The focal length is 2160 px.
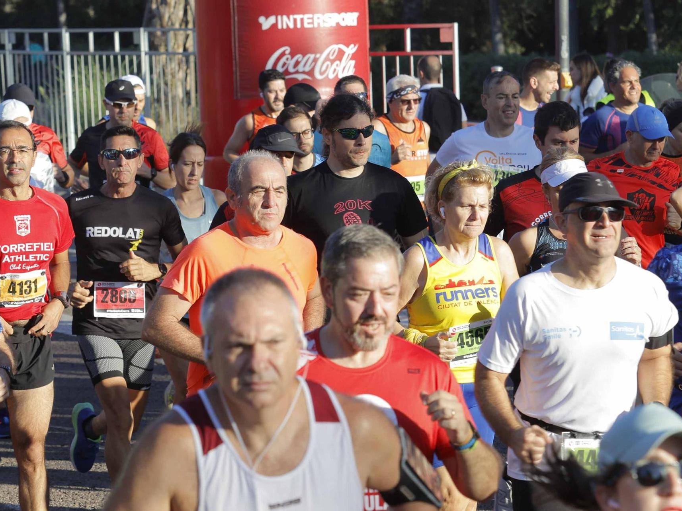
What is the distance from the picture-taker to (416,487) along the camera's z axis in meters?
5.54

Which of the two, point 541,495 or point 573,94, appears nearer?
point 541,495

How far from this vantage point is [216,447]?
5.05 meters

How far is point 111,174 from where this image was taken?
1243 cm

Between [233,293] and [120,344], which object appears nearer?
[233,293]

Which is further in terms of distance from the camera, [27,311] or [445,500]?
[27,311]

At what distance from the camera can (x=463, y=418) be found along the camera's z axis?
599 cm

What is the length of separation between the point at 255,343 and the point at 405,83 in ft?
39.0

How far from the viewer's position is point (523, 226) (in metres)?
11.5

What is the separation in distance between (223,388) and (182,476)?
0.75ft

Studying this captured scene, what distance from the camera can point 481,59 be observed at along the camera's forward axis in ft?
205

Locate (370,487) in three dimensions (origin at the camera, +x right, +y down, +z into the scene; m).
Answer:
(0.08, 0.59, 5.47)

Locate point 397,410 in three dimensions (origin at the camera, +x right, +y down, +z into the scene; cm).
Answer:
(17, 46, 640)

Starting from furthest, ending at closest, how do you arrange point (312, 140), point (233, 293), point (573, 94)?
point (573, 94) → point (312, 140) → point (233, 293)

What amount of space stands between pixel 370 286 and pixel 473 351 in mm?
3171

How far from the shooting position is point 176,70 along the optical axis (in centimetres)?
3299

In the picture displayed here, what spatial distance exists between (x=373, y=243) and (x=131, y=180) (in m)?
6.15

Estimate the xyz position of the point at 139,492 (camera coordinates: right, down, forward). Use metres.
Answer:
(-0.46, 0.55, 4.97)

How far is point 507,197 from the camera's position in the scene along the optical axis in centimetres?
1167

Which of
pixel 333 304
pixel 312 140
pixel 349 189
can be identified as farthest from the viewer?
pixel 312 140

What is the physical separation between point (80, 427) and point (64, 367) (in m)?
5.03

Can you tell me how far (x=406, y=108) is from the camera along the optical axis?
16.9m

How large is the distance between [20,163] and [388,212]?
1.96 metres
